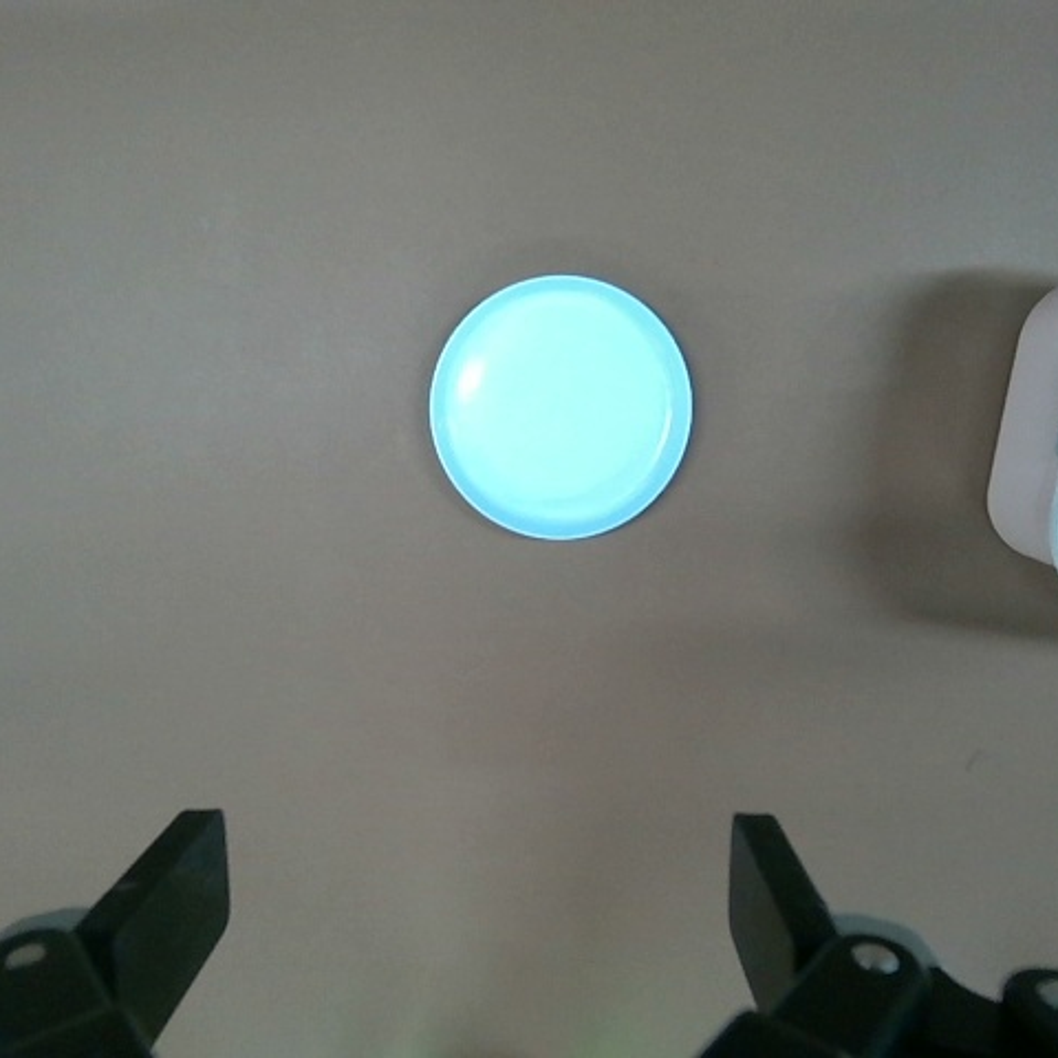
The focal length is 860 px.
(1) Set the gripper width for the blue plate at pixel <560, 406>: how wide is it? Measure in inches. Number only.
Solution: 7.5
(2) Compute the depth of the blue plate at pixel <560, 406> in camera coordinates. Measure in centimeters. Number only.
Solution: 61.9
